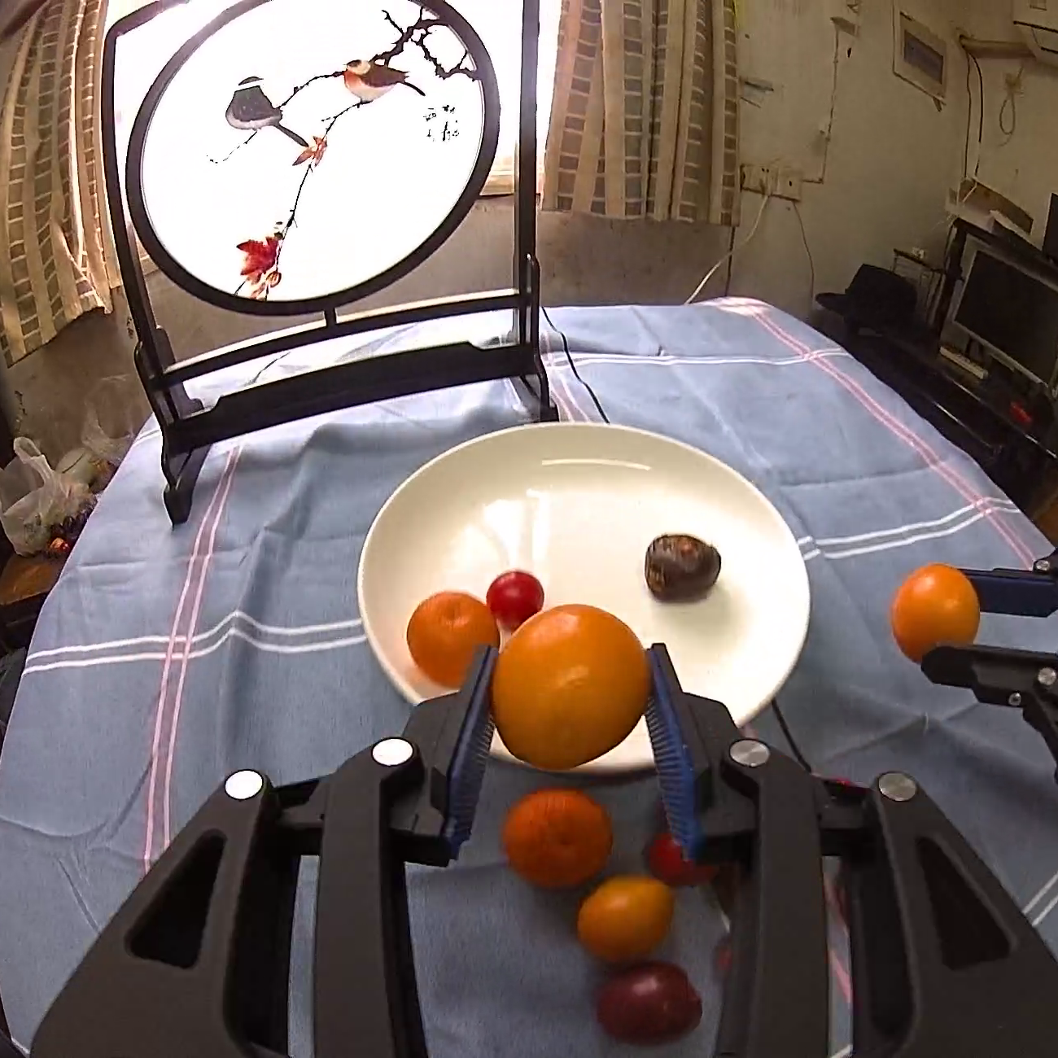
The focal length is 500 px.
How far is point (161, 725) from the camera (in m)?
0.20
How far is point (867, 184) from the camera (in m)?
0.96
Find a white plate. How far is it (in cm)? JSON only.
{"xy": [560, 501], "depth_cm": 34.4}
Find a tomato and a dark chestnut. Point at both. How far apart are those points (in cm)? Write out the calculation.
Tomato: at (668, 865), depth ≈ 16.7 cm
Dark chestnut: at (682, 567), depth ≈ 27.2 cm
Offset in the image plane ≈ 11.7 cm
Depth offset = 27.2 - 16.7 = 10.5 cm
Total distance = √(offset in the image plane² + depth offset²) = √(11.7² + 10.5²) = 15.7 cm
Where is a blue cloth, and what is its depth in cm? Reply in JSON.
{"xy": [198, 652], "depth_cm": 24.0}
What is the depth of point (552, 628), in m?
0.11
